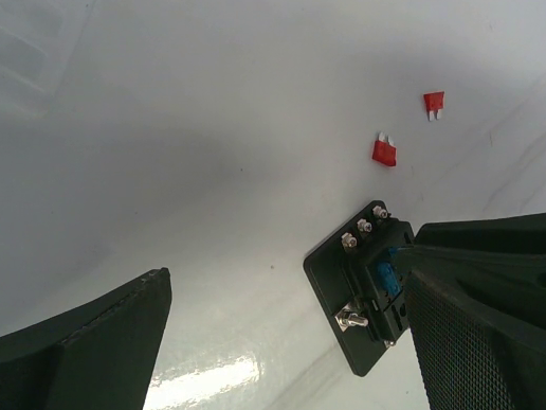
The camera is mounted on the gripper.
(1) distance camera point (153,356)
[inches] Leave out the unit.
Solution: 5.2
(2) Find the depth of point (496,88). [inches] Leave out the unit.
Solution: 13.7
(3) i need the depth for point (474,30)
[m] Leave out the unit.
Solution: 0.325
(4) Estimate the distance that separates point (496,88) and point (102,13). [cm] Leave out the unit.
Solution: 31.6
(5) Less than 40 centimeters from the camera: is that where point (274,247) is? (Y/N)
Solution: Y
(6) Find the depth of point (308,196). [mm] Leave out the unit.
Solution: 224
